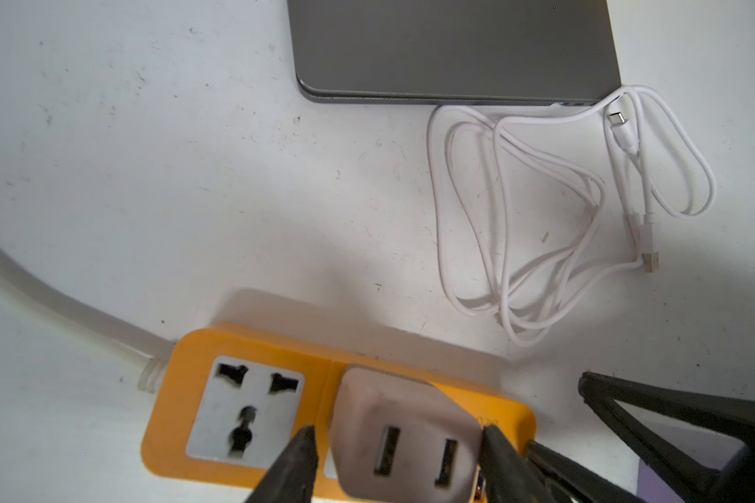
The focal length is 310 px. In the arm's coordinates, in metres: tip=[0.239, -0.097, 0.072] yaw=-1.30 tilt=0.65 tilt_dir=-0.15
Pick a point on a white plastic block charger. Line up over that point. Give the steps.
White plastic block charger: pixel (402, 425)
Where the gripper would land: (393, 440)
Gap right in the image ≈ -0.002 m
Gap up in the image ≈ 0.009 m
Image right, in the arm's axes = (cos(yaw), sin(yaw)) = (cos(-1.30), sin(-1.30)) = (0.267, -0.964)
Image up, in the arm's axes = (-sin(yaw), cos(yaw)) = (0.964, 0.267)
Move = gap right × image right + gap up × image up = -0.002 × (0.267, -0.964) + 0.009 × (0.964, 0.267) = (0.008, 0.004) m
New position = tip + move = (0.239, -0.097) + (0.008, 0.004) = (0.247, -0.093) m
Distance to move = √(0.008² + 0.004²) = 0.009 m
Lined up before the move (within 0.02 m)? 0.009 < 0.02, so yes
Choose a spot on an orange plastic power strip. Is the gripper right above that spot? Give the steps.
Orange plastic power strip: pixel (173, 400)
Where the gripper would land: (393, 440)
Gap right in the image ≈ -0.071 m
Gap up in the image ≈ 0.007 m
Image right, in the arm's axes = (cos(yaw), sin(yaw)) = (cos(-1.30), sin(-1.30)) = (0.267, -0.964)
Image up, in the arm's axes = (-sin(yaw), cos(yaw)) = (0.964, 0.267)
Move = gap right × image right + gap up × image up = -0.071 × (0.267, -0.964) + 0.007 × (0.964, 0.267) = (-0.012, 0.070) m
New position = tip + move = (0.239, -0.097) + (-0.012, 0.070) = (0.227, -0.027) m
Distance to move = √((-0.012)² + 0.070²) = 0.071 m
Lined up (within 0.02 m)? 0.071 ≥ 0.02, so no
